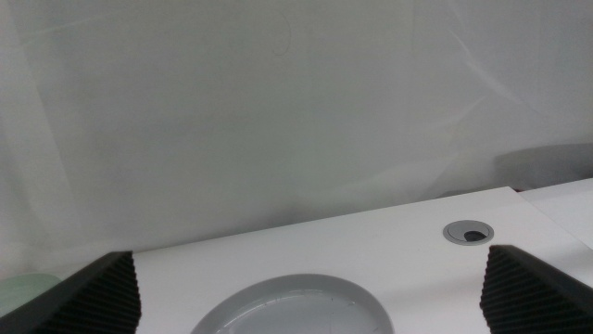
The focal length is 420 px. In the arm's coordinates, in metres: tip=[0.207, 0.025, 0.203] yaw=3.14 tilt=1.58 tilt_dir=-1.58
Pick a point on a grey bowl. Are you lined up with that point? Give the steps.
Grey bowl: pixel (296, 306)
Where the gripper would land if it went straight down: below the picture
Gap right in the picture: about -0.029 m
Gap up in the picture: about 0.251 m
Picture right, in the arm's axes = (cos(yaw), sin(yaw)) = (cos(3.14), sin(3.14)) = (-1.000, 0.002)
Picture up, in the arm's axes = (-sin(yaw), cos(yaw)) = (-0.002, -1.000)
Move = gap right * picture right + gap up * picture up = -0.029 * (-1.000, 0.002) + 0.251 * (-0.002, -1.000) = (0.028, -0.251) m
Target = tip + move = (0.207, 0.025) + (0.028, -0.251) = (0.235, -0.226) m
Length of the move = sqrt(0.028^2 + (-0.251)^2) = 0.253 m
Lined up (within 0.02 m)? 0.253 >= 0.02, so no
